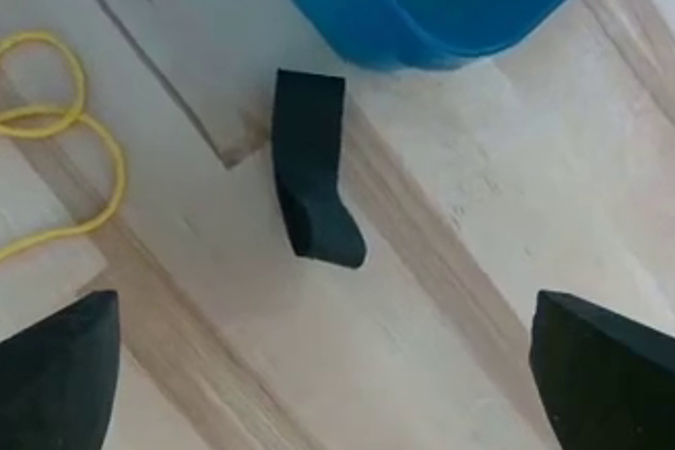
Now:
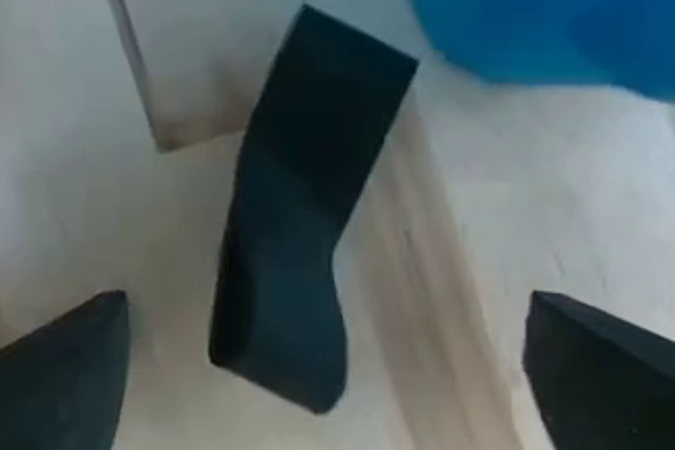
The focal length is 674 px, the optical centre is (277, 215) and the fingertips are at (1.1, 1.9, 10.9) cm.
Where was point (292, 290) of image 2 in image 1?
[324, 212]
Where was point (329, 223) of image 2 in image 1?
[329, 175]
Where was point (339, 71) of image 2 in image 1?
[306, 97]
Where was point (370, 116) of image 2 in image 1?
[330, 114]
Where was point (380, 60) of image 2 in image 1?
[325, 84]
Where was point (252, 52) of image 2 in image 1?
[257, 99]
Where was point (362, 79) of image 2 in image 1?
[319, 97]
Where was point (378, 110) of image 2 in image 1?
[333, 109]
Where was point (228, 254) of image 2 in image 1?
[284, 208]
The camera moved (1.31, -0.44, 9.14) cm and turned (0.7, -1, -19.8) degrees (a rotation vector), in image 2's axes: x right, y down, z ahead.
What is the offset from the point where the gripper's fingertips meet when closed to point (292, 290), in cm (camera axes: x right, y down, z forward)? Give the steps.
Match in image 1: (324, 212)
Lens distortion: small
Without the rotation = (324, 212) rotated by (-0.7, 1, 19.8) degrees = (332, 238)
Parallax in y = 238 - 290 = -52 px
Pixels from centre = 238 - 215 = 23 px
Depth = (focal length × move down - pixels from centre × move ahead) / parallax = (674 × (-0.44) - 23 × 9.14) / (-52) = (-296.56 - 210.22) / (-52) = -506.78 / (-52) = 9.7 cm
Right of the camera = (x - centre x) × depth / focal length = (292 - 277) × 9.7 / 674 = 0.2 cm
Down from the camera = (y - centre y) × depth / focal length = (290 - 215) × 9.7 / 674 = 1.1 cm
Offset = (right, down, depth) - fingertips = (0.2, 1.1, 9.7) - (1.1, 1.9, 10.9) = (-0.9, -0.8, -1.2) cm
Would the fingertips close on that exact spot? maybe
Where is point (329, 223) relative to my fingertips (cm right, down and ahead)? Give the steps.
Match in image 1: (329, 175)
Lens distortion: small
Without the rotation = (329, 175) rotated by (-0.7, 1, 19.8) degrees = (350, 205)
Parallax in x = 350 - 329 = 21 px
Pixels from centre = 350 - 277 = 73 px
Depth = (focal length × move right - pixels from centre × move ahead) / parallax = (674 × 1.31 - 73 × 9.14) / 21 = (882.94 - 667.22) / 21 = 215.72 / 21 = 10.3 cm
Right of the camera = (x - centre x) × depth / focal length = (329 - 277) × 10.3 / 674 = 0.8 cm
Down from the camera = (y - centre y) × depth / focal length = (223 - 215) × 10.3 / 674 = 0.1 cm
Offset = (right, down, depth) - fingertips = (0.8, 0.1, 10.3) - (1.1, 1.9, 10.9) = (-0.3, -1.8, -0.6) cm
Would the fingertips close on that exact spot? no
